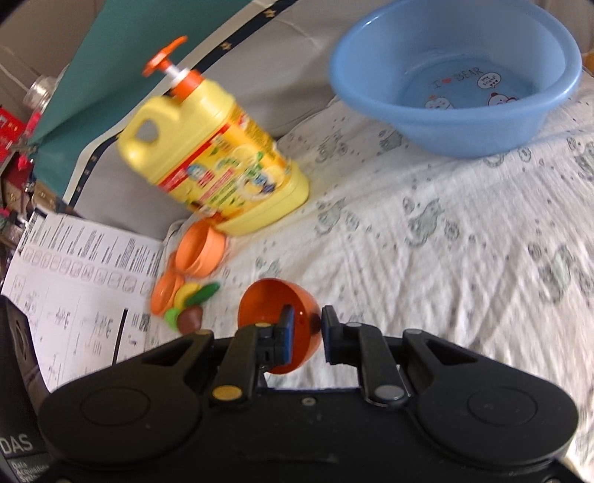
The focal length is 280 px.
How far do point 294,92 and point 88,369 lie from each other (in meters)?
0.670

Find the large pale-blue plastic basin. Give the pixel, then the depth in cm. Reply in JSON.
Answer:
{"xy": [457, 82], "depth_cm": 27.1}

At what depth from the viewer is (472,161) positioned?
0.753ft

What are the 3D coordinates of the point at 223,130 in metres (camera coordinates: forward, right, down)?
(0.256, -0.086, -0.118)

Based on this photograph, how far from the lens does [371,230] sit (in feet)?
0.894

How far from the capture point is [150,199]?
546mm

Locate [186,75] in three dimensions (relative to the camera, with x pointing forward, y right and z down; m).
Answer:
(0.218, -0.121, -0.168)

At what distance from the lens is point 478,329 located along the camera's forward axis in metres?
0.173

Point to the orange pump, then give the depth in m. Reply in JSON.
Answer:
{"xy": [219, 149], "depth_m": 0.271}

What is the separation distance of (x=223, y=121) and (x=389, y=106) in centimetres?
16.2

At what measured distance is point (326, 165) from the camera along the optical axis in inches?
13.99

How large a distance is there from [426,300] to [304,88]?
1.086ft

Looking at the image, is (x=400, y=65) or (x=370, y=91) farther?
(x=400, y=65)

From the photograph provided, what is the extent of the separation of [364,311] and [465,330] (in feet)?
0.303

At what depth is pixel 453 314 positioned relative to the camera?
19.1 cm

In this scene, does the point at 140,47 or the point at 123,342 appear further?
the point at 123,342

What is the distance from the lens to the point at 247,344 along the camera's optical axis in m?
0.081

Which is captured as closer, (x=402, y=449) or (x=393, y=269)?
(x=402, y=449)

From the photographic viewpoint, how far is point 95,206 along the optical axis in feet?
1.864
